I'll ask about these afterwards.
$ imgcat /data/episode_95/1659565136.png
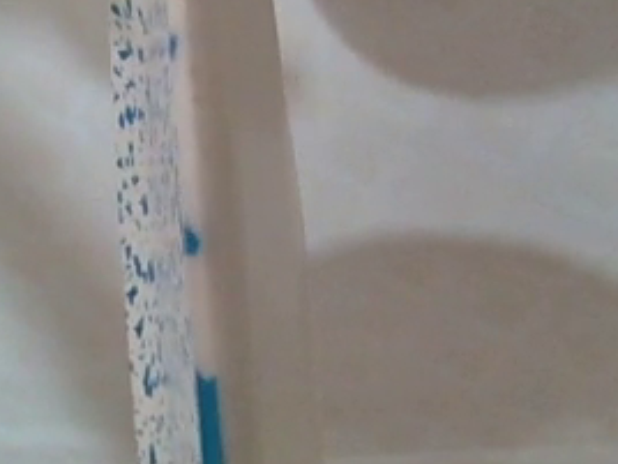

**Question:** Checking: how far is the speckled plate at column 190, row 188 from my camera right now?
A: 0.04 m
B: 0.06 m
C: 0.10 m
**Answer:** B

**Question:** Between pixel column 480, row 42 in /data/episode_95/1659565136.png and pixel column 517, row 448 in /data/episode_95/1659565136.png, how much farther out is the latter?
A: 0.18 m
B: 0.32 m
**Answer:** A

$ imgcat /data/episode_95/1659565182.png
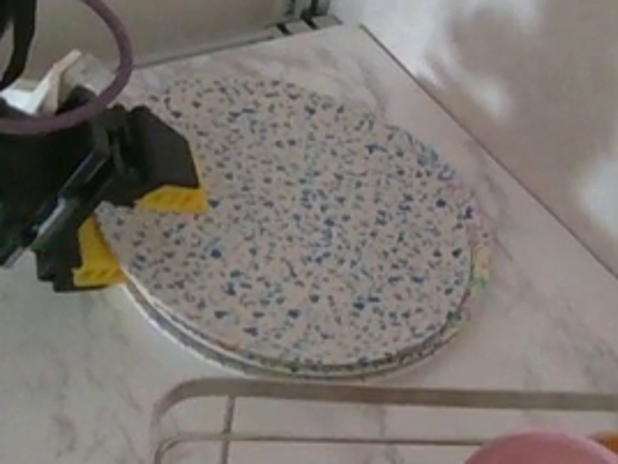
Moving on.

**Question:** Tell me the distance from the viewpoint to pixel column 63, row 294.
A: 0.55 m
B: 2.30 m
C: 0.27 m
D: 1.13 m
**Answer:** A

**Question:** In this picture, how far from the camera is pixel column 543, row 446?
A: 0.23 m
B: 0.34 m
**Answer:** B

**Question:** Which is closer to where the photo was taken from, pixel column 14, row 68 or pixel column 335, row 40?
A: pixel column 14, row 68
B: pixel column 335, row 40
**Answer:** A

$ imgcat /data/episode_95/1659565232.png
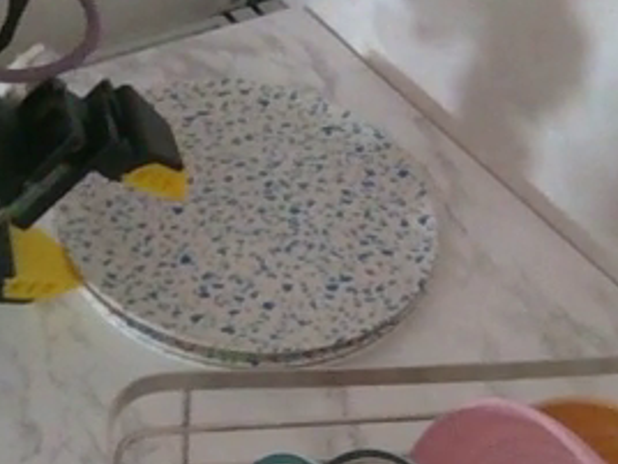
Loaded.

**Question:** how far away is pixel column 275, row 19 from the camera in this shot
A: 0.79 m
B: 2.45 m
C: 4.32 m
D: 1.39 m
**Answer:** A

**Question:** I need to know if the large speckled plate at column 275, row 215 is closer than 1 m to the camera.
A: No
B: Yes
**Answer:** B

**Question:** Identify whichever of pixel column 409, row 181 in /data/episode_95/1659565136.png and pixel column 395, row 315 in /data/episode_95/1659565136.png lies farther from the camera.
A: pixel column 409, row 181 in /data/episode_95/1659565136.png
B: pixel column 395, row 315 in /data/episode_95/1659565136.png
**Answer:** B

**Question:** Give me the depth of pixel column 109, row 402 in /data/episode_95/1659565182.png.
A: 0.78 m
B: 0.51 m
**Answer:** B

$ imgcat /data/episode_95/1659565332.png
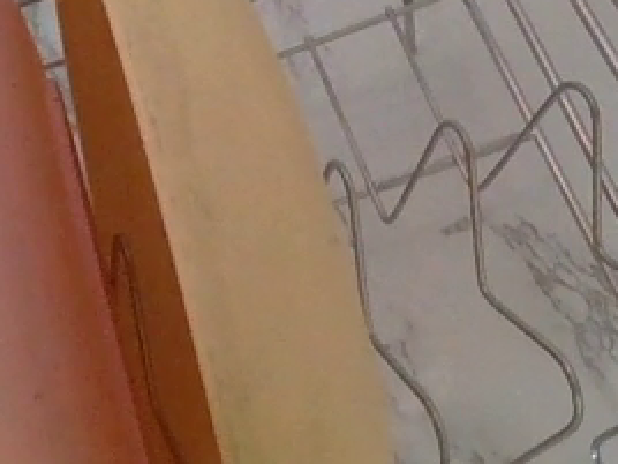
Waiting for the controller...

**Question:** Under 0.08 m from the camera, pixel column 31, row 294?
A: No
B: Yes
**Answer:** A

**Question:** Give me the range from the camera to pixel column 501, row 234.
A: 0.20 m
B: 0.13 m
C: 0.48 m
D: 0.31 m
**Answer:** D

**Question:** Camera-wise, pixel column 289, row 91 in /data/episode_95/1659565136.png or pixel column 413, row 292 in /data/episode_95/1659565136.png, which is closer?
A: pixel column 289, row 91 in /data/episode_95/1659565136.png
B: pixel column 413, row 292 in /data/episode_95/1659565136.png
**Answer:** A

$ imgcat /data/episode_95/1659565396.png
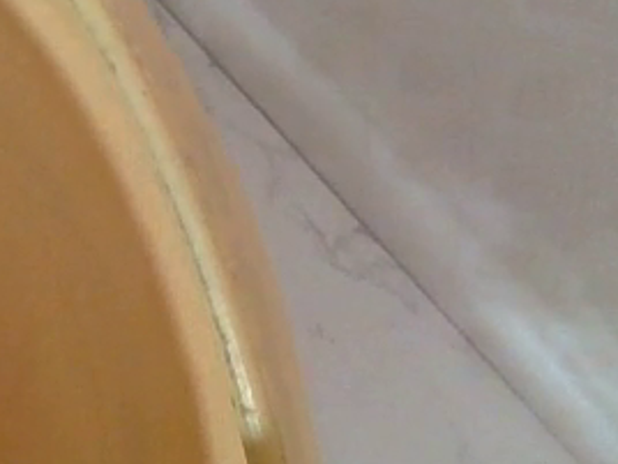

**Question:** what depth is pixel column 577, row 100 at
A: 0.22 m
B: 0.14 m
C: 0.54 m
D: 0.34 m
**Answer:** D

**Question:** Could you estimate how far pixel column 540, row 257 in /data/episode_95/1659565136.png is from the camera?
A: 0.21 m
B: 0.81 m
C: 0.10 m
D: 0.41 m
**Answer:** D

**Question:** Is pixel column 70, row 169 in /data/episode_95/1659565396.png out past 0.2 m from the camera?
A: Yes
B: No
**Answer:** B

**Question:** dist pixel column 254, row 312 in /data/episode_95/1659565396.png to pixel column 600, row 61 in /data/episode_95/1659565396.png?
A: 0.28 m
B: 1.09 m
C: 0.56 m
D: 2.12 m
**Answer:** A

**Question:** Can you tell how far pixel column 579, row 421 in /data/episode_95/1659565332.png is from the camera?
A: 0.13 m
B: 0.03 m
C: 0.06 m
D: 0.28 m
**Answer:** D

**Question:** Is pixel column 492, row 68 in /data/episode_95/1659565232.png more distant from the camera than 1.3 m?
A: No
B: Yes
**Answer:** A

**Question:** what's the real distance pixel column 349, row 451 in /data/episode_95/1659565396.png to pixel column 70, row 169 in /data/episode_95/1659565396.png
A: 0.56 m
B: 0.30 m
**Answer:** B

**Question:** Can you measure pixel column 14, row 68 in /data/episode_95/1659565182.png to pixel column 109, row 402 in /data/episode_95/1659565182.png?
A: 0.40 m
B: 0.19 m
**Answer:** B

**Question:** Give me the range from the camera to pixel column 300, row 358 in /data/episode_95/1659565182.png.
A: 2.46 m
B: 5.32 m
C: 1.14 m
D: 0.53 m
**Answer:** D

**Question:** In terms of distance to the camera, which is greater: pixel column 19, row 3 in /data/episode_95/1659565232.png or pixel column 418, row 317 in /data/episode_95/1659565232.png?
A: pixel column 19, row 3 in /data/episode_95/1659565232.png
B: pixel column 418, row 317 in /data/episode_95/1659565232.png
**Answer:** B

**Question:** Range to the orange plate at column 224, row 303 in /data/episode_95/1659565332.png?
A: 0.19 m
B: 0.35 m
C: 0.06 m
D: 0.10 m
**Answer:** D

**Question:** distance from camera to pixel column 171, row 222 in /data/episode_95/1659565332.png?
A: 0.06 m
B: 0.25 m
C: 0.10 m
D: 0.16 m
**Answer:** C

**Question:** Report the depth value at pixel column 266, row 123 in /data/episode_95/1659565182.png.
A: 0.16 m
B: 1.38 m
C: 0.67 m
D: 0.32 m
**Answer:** C

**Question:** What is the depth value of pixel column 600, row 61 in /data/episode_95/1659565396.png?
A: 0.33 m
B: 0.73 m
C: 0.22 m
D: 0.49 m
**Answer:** A

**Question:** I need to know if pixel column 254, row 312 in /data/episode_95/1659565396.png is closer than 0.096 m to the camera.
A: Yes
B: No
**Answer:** A

